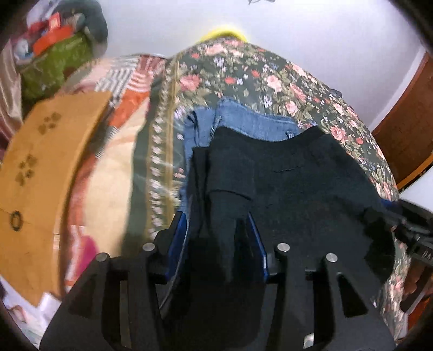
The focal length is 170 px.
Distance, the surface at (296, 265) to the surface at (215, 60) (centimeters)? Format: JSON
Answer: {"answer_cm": 39.6}
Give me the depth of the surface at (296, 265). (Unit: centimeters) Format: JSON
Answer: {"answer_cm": 6.3}
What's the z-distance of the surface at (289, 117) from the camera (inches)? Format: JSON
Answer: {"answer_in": 11.0}
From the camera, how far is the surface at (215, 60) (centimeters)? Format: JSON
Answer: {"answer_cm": 31.4}
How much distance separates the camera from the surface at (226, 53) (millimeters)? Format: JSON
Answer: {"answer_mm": 318}
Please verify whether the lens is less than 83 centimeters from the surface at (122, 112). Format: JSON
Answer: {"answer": true}
